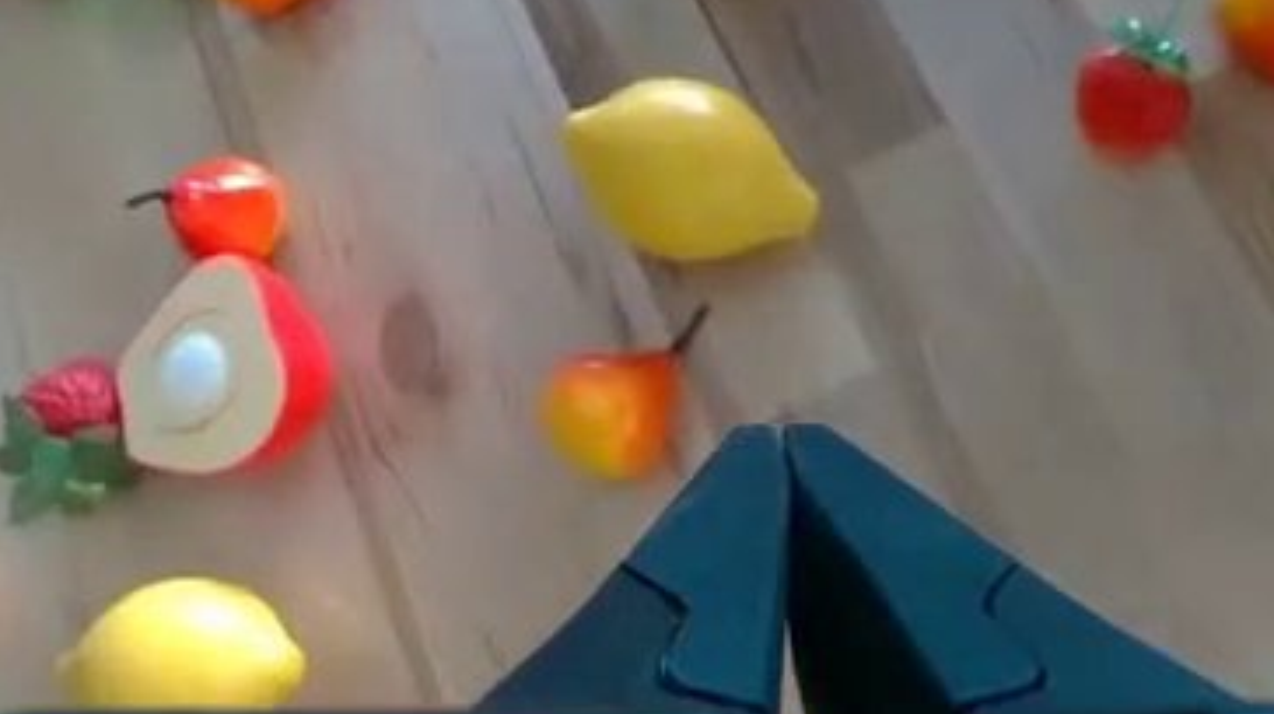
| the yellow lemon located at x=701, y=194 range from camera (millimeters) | 264 |
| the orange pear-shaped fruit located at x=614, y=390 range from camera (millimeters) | 265 |
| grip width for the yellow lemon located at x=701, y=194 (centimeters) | 4.4 |
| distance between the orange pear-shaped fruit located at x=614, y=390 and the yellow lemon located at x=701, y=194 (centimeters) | 5.0 |
